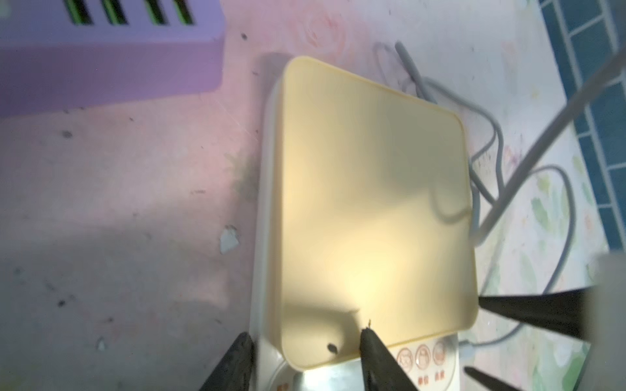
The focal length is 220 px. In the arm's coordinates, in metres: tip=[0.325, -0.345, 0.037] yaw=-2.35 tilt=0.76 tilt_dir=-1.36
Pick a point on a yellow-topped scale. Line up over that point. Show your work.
Yellow-topped scale: at (372, 210)
Spot straight below the gripper: (306, 333)
Gap right in the picture ~ 0.034 m
Gap up in the picture ~ 0.051 m
Picture right, in the arm's axes = (cos(yaw), sin(yaw)) = (cos(-2.35), sin(-2.35)) = (-0.703, -0.711)
Picture up, in the arm's axes = (-sin(yaw), cos(yaw)) = (0.711, -0.703)
Move = gap right * picture right + gap up * picture up = 0.034 * (-0.703, -0.711) + 0.051 * (0.711, -0.703) = (0.012, -0.060) m
New position = tip + move = (0.325, -0.345) + (0.012, -0.060) = (0.337, -0.405) m
Length of the move = sqrt(0.012**2 + (-0.060)**2) = 0.061 m
Lined up before moving (within 0.02 m)? 0.061 >= 0.02, so no
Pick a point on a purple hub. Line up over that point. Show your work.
Purple hub: at (101, 60)
Spot straight below the gripper: (306, 333)
Gap right in the picture ~ -0.077 m
Gap up in the picture ~ 0.094 m
Picture right, in the arm's axes = (cos(yaw), sin(yaw)) = (cos(-2.35), sin(-2.35)) = (-0.703, -0.711)
Picture up, in the arm's axes = (-sin(yaw), cos(yaw)) = (0.711, -0.703)
Move = gap right * picture right + gap up * picture up = -0.077 * (-0.703, -0.711) + 0.094 * (0.711, -0.703) = (0.121, -0.011) m
New position = tip + move = (0.325, -0.345) + (0.121, -0.011) = (0.446, -0.356) m
Length of the move = sqrt(0.121**2 + (-0.011)**2) = 0.121 m
Lined up before moving (within 0.02 m)? 0.121 >= 0.02, so no
